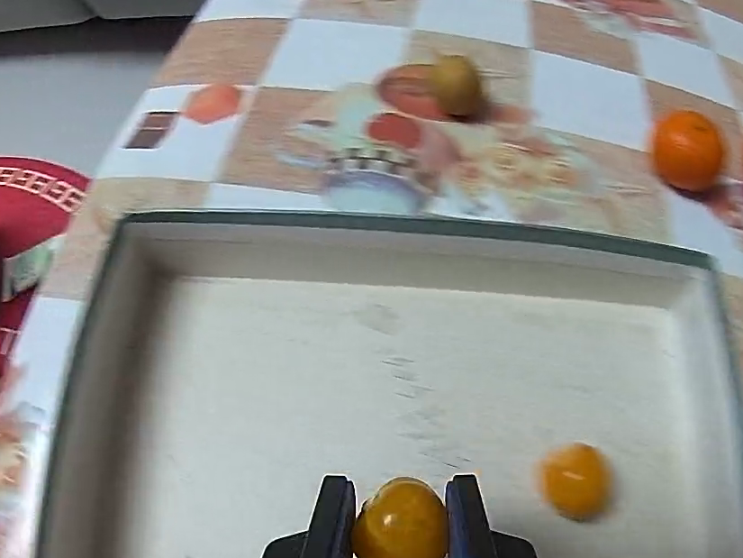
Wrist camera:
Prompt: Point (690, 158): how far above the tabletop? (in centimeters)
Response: 2.3 centimeters

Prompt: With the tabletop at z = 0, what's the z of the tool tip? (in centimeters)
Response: 4.4 centimeters

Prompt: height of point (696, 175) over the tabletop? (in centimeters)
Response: 1.6 centimeters

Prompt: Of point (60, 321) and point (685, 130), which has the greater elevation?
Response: point (685, 130)

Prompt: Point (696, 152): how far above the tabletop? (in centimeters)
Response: 2.5 centimeters

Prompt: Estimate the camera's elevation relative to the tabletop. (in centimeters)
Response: 17.7 centimeters

